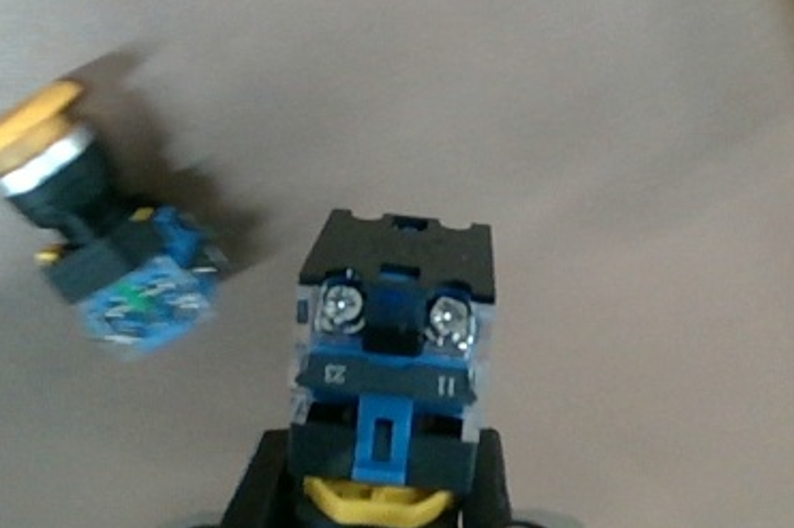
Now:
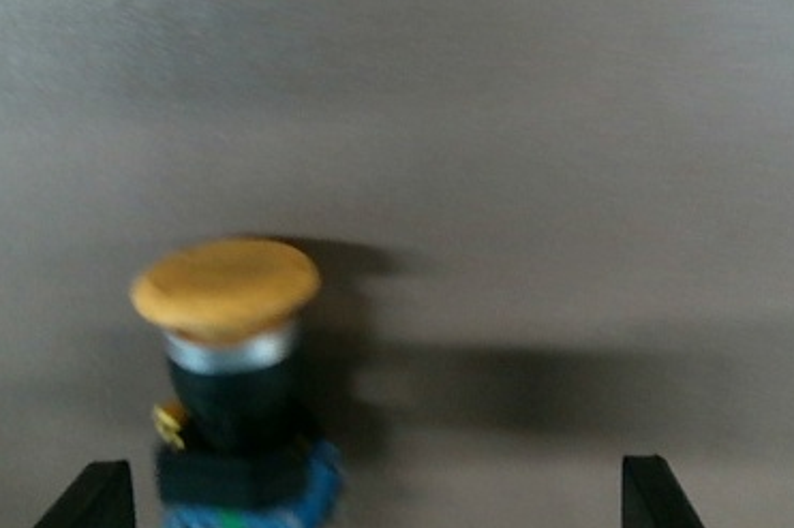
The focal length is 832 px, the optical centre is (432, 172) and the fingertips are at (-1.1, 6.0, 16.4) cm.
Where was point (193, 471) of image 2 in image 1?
[75, 269]
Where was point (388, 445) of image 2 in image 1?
[220, 191]
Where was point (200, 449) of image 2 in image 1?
[71, 252]
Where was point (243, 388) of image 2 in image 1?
[66, 185]
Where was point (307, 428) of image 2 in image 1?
[147, 204]
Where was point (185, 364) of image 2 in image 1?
[13, 192]
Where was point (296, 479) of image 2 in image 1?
[149, 233]
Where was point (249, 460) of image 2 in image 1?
[106, 236]
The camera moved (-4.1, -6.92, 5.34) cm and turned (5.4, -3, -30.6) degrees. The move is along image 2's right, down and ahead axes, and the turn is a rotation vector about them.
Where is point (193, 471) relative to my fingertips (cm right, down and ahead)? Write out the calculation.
In image 1: (75, 269)
Lens distortion: small
Corrected for the turn = (75, 269) rotated by (-5.4, 3, 30.6) degrees = (102, 161)
Shift in y = 161 - 471 = -310 px
Pixels from centre = 161 - 172 = -11 px
Depth = (focal length × move down - pixels from centre × move ahead) / shift = (832 × (-6.92) - (-11) × 5.34) / (-310) = (-5757.44 - (-58.74)) / (-310) = -5698.7 / (-310) = 18.4 cm
Right of the camera = (x - centre x) × depth / focal length = (193 - 432) × 18.4 / 832 = -5.3 cm
Down from the camera = (y - centre y) × depth / focal length = (471 - 172) × 18.4 / 832 = 6.6 cm
From the fingertips = (right, down, depth) - fingertips = (-5.3, 6.6, 18.4) - (-1.1, 6.0, 16.4) = (-4.2, 0.6, 2.0) cm
If I closed now, would that point be between the fingertips? no
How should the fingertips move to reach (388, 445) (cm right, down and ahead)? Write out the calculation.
In image 1: (220, 191)
Lens distortion: small
Corrected for the turn = (220, 191) rotated by (-5.4, 3, 30.6) degrees = (263, 167)
Shift in y = 167 - 445 = -278 px
Pixels from centre = 167 - 172 = -5 px
Depth = (focal length × move down - pixels from centre × move ahead) / shift = (832 × (-6.92) - (-5) × 5.34) / (-278) = (-5757.44 - (-26.7)) / (-278) = -5730.74 / (-278) = 20.6 cm
Right of the camera = (x - centre x) × depth / focal length = (388 - 432) × 20.6 / 832 = -1.1 cm
Down from the camera = (y - centre y) × depth / focal length = (445 - 172) × 20.6 / 832 = 6.8 cm
From the fingertips = (right, down, depth) - fingertips = (-1.1, 6.8, 20.6) - (-1.1, 6.0, 16.4) = (0.0, 0.8, 4.2) cm
If I closed now, would that point be between the fingertips? no
